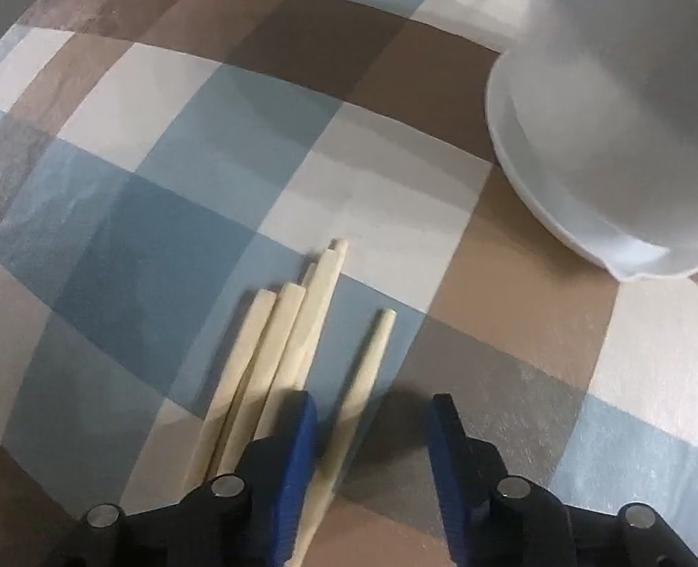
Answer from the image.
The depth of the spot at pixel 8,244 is 149mm.
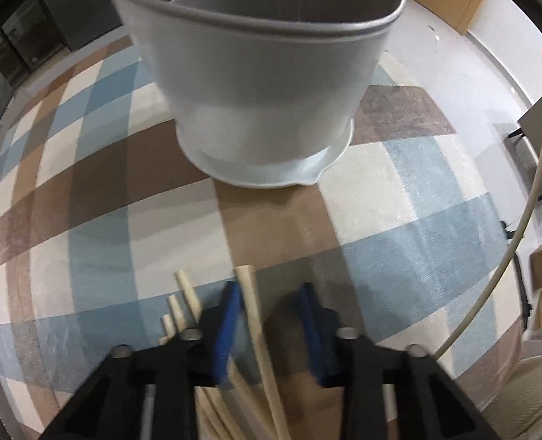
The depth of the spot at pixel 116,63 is 199mm.
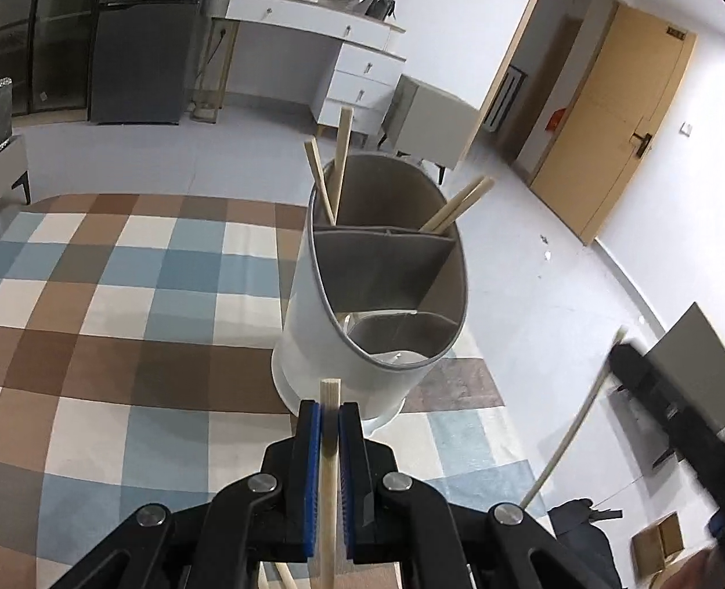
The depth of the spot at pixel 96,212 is 352mm.
